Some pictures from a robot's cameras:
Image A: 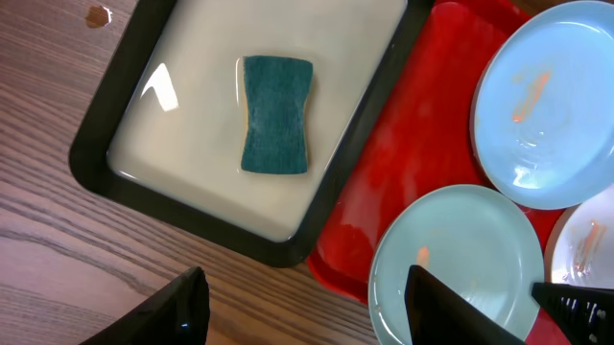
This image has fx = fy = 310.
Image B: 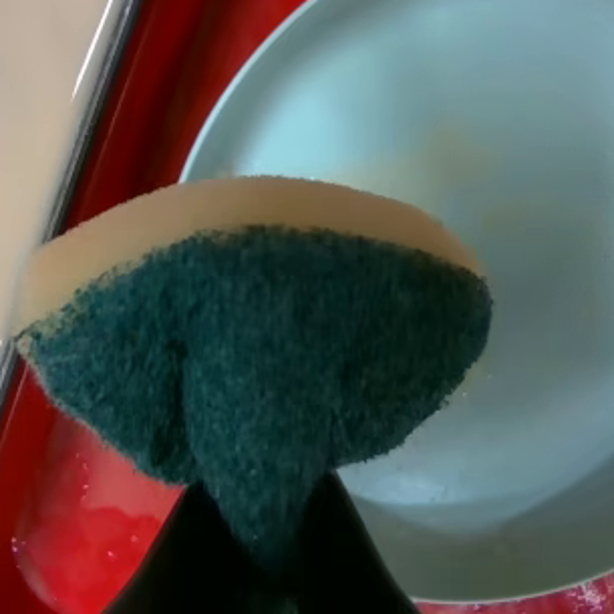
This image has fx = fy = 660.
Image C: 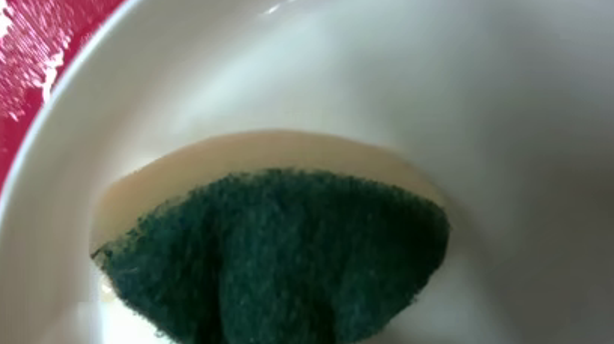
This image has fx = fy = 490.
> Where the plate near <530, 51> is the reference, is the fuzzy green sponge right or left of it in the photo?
left
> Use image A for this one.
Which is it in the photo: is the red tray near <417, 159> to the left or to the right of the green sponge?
right
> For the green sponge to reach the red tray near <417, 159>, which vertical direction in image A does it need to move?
down
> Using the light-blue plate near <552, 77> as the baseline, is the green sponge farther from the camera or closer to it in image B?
closer
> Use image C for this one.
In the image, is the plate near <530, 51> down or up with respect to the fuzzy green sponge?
up
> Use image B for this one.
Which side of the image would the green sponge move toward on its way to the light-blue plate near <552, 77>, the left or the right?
right
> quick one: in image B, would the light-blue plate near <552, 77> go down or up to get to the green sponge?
down
